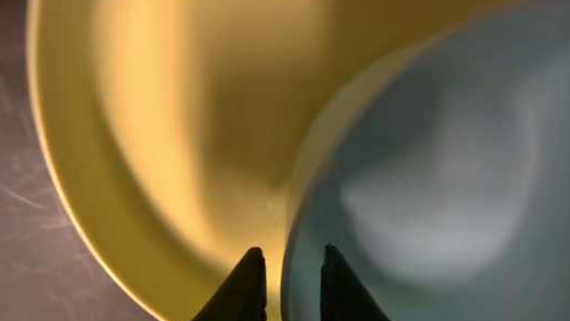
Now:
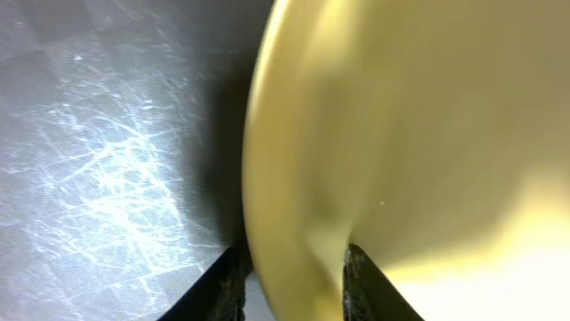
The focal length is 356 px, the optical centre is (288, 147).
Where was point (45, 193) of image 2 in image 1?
out of view
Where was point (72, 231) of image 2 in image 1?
out of view
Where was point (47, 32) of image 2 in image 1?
out of view
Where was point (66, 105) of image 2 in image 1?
out of view
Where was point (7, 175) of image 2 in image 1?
out of view
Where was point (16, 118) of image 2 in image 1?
out of view
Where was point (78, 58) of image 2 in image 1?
out of view
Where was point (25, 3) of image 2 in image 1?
out of view
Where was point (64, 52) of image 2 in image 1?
out of view
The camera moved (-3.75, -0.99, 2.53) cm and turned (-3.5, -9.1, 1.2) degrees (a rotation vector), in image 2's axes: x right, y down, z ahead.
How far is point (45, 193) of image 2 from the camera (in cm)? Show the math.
Same point in image 1: out of view, so can't triangulate
Estimated depth ≈ 8.8 cm
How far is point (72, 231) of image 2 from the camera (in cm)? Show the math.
Same point in image 1: out of view, so can't triangulate
Estimated depth ≈ 9.2 cm
